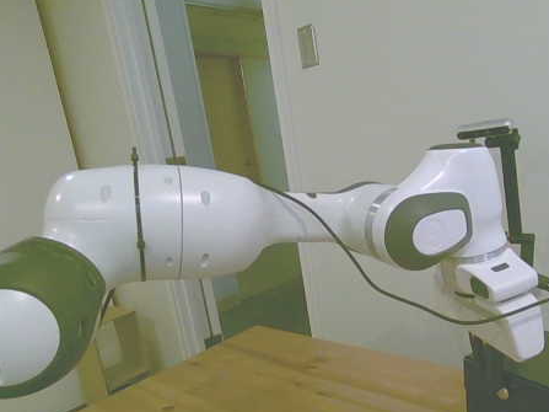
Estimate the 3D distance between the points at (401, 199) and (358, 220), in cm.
7.3
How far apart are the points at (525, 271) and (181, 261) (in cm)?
37.7
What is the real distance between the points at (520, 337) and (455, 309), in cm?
14.2
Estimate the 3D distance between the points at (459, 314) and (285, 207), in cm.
28.7
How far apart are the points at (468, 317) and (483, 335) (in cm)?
3.4
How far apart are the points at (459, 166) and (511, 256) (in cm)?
13.0
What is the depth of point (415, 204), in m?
0.52
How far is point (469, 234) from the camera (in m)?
0.54
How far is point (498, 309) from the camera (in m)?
0.55
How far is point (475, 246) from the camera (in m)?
0.57
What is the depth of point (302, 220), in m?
0.59
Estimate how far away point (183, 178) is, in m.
0.42
